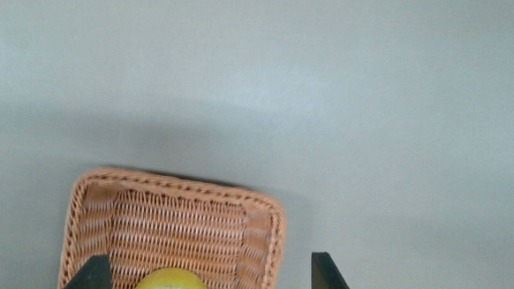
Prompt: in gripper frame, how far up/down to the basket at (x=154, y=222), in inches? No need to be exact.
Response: 3 inches down

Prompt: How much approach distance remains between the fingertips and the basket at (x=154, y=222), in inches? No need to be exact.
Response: 11 inches

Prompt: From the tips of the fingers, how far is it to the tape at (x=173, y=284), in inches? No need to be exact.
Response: 11 inches

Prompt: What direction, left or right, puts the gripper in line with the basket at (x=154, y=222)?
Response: left

